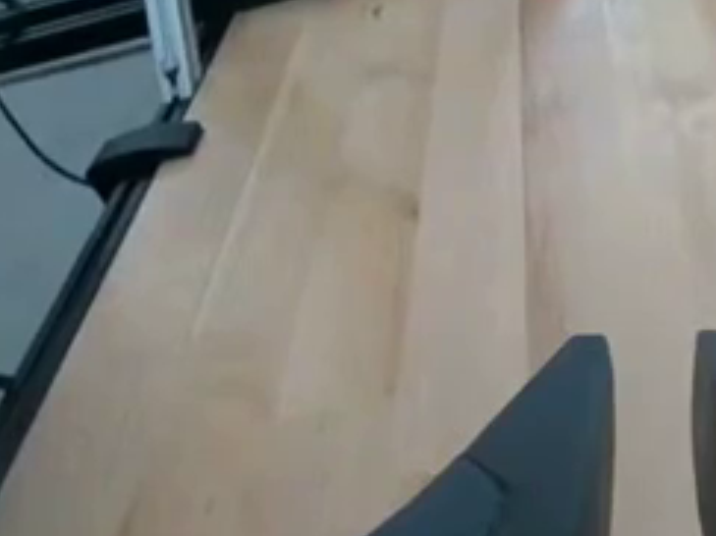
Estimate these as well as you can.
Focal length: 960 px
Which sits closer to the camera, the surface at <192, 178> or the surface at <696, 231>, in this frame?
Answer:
the surface at <696, 231>
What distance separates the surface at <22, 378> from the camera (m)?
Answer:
approximately 0.420 m
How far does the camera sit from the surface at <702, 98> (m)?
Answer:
approximately 0.399 m
